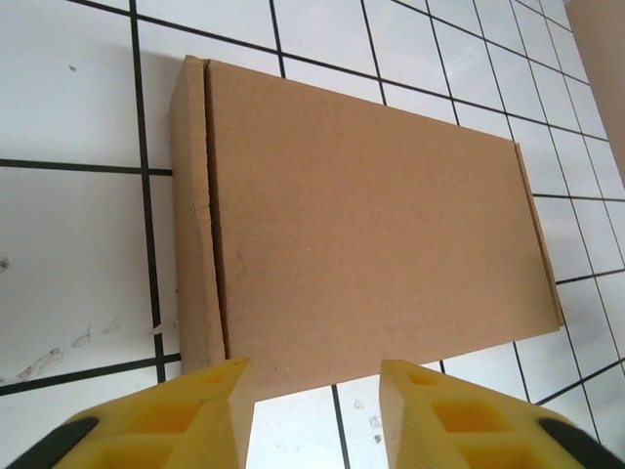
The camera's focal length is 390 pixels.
Tell me the distance from the viewpoint to the cardboard near column 369, row 234. Roughly is fine. -> The depth of the cardboard near column 369, row 234 is 22 centimetres.
Does reaching the cardboard near column 369, row 234 mean moving the hand left or right? -> Relative to the end effector, the cardboard near column 369, row 234 falls on the right.
